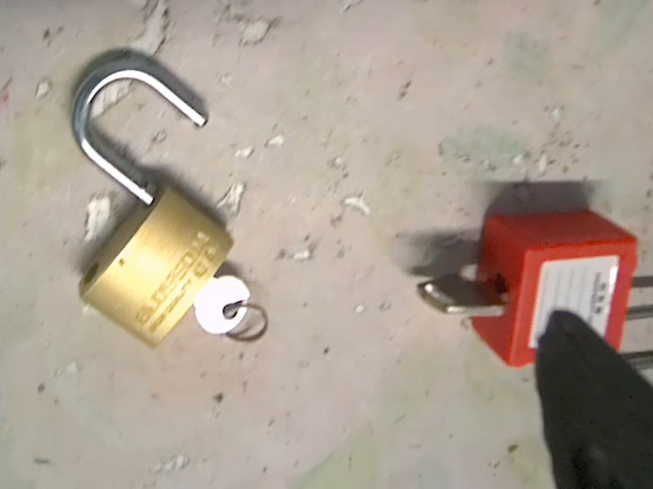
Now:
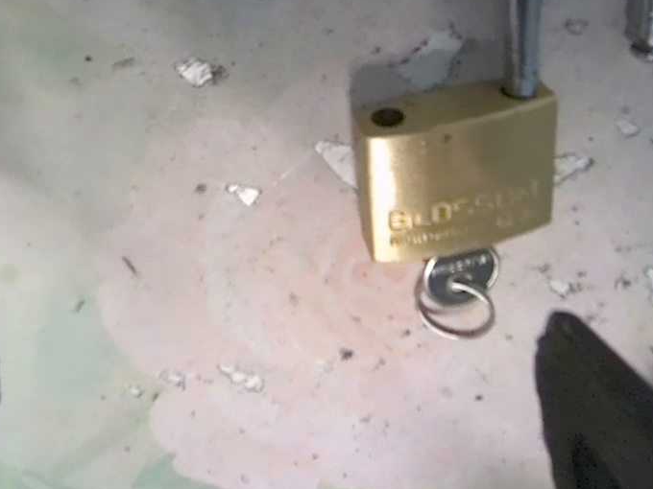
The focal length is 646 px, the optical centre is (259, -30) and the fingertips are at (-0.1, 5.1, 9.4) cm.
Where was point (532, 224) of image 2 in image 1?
[222, 250]
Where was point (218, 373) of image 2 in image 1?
[154, 474]
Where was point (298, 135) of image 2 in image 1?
[67, 315]
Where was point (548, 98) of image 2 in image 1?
[169, 187]
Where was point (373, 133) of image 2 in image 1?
[84, 290]
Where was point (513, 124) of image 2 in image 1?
[157, 217]
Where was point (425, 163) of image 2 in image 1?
[129, 274]
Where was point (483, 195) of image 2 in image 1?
[175, 265]
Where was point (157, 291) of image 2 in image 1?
[71, 461]
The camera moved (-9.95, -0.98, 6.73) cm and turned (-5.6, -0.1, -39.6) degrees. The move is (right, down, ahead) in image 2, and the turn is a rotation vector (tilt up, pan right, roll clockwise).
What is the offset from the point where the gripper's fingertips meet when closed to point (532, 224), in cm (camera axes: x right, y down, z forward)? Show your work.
Same point in image 1: (222, 250)
Lens distortion: small
Without the rotation = (222, 250) rotated by (5.6, 0.1, 39.6) degrees = (80, 99)
Shift in x = 80 − 532 = -452 px
Pixels from centre = 80 − 259 = -179 px
Depth = (focal length × move right − pixels from centre × move ahead) / shift = (646 × (-9.95) − (-179) × 6.73) / (-452) = (-6427.7 − (-1204.67)) / (-452) = -5223.03 / (-452) = 11.6 cm
Right of the camera ≈ 4.9 cm
Down from the camera ≈ 4.3 cm
Offset = (right, down, depth) − fingertips = (4.9, 4.3, 11.6) − (-0.1, 5.1, 9.4) = (5.0, -0.8, 2.2) cm
Would the fingertips close on that exact spot? no
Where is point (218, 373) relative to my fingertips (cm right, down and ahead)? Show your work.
Same point in image 1: (154, 474)
Lens distortion: small, but non-square pixels can throw off triangulation
Depth ≈ 13.9 cm
Right of the camera ≈ -0.8 cm
Down from the camera ≈ 8.1 cm
Offset = (right, down, depth) − fingertips = (-0.8, 8.1, 13.9) − (-0.1, 5.1, 9.4) = (-0.7, 3.0, 4.5) cm
Would the fingertips close on that exact spot? no
